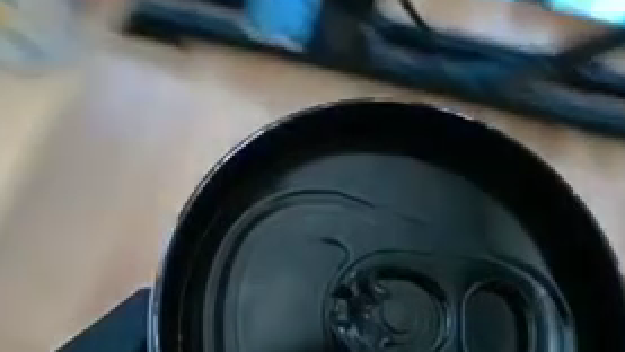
From the camera's viewpoint, the closer of the point at (x=465, y=5) and the point at (x=23, y=50) is the point at (x=23, y=50).
Looking at the point at (x=542, y=111) and the point at (x=549, y=278), the one further back is the point at (x=542, y=111).
Of the point at (x=416, y=84) and the point at (x=459, y=188), nearest the camera position is the point at (x=459, y=188).
distance from the point at (x=542, y=111) to the point at (x=346, y=348) is roughly sixty centimetres
